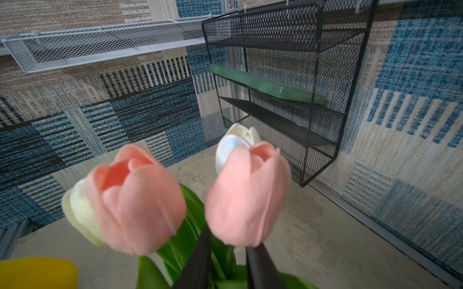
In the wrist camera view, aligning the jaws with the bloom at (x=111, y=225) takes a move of 0.050 m to the left and 0.029 m up.
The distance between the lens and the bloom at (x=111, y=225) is 0.068 m.
